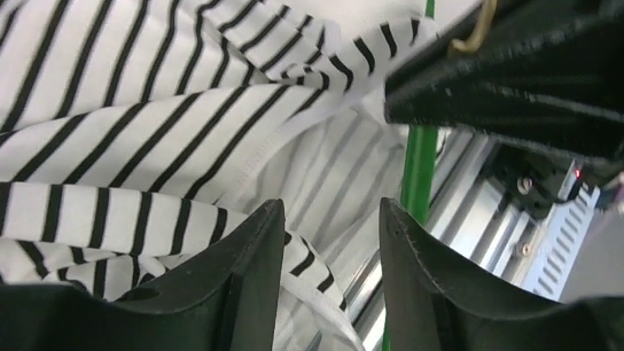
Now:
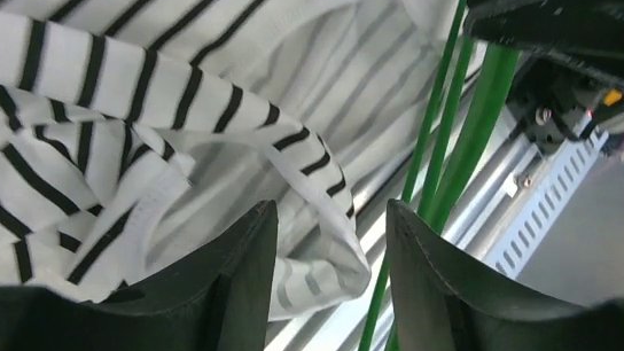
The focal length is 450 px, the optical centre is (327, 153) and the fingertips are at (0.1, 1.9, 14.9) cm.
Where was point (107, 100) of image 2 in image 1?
[113, 239]
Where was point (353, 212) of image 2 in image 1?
[346, 305]
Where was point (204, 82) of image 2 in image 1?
[193, 209]
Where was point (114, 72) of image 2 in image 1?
[117, 215]
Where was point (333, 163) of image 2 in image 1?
[318, 260]
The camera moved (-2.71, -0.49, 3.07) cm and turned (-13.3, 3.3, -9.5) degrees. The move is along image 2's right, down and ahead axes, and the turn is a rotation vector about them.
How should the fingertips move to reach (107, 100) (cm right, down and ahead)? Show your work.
In image 1: (113, 239)
Lens distortion: small
With the camera's turn undone = (113, 239) rotated by (13.3, -3.3, 9.5) degrees = (79, 96)
Disparity in x = 79 - 107 = -28 px
Pixels from centre = 79 - 327 = -248 px
Depth = (focal length · move right - pixels from centre · move ahead) / disparity = (450 · (-2.71) - (-248) · 3.07) / (-28) = (-1219.5 - (-761.36)) / (-28) = -458.14 / (-28) = 16.4 cm
Right of the camera = (x - centre x) · depth / focal length = (107 - 327) · 16.4 / 450 = -8.0 cm
Down from the camera = (y - centre y) · depth / focal length = (100 - 153) · 16.4 / 450 = -1.9 cm
From the fingertips = (right, down, depth) - fingertips = (-8.0, -1.9, 16.4) - (0.1, 1.9, 14.9) = (-8.1, -3.8, 1.5) cm
Would the fingertips close on that exact spot? no
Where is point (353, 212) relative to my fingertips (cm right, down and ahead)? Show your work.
In image 1: (346, 305)
Lens distortion: small
With the camera's turn undone = (346, 305) rotated by (13.3, -3.3, 9.5) degrees = (304, 195)
Disparity in x = 304 - 353 = -49 px
Pixels from centre = 304 - 327 = -23 px
Depth = (focal length · move right - pixels from centre · move ahead) / disparity = (450 · (-2.71) - (-23) · 3.07) / (-49) = (-1219.5 - (-70.61)) / (-49) = -1148.89 / (-49) = 23.4 cm
Right of the camera = (x - centre x) · depth / focal length = (353 - 327) · 23.4 / 450 = 1.4 cm
Down from the camera = (y - centre y) · depth / focal length = (212 - 153) · 23.4 / 450 = 3.1 cm
From the fingertips = (right, down, depth) - fingertips = (1.4, 3.1, 23.4) - (0.1, 1.9, 14.9) = (1.3, 1.2, 8.5) cm
Would the fingertips close on that exact spot? no
